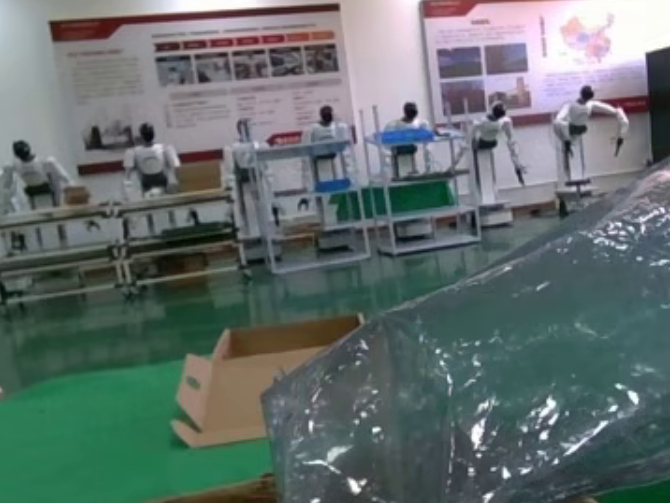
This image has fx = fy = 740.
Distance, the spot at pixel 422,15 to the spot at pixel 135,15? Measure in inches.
approx. 125.6 in
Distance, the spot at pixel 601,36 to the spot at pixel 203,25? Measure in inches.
approx. 187.8 in
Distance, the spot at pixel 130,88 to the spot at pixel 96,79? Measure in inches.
approx. 13.4 in
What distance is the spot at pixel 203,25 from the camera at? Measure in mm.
approx. 8204 mm
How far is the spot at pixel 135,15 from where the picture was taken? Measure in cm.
approx. 802.2 cm
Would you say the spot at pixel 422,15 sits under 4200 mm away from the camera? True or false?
false
